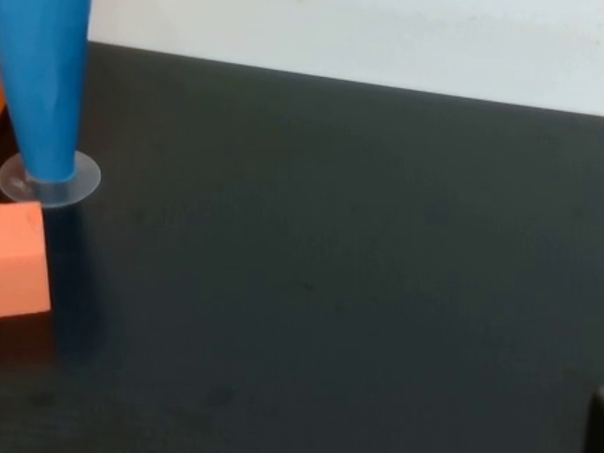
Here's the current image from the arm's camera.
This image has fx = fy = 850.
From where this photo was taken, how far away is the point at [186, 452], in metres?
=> Approximately 0.393 metres.
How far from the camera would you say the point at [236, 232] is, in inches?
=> That's 20.3 inches.
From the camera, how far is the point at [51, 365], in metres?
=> Maybe 0.423 metres.
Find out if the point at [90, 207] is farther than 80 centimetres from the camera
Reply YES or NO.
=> NO
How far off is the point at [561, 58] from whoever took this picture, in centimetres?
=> 67.9 centimetres.
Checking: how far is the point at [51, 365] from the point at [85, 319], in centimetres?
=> Roughly 3.4 centimetres.
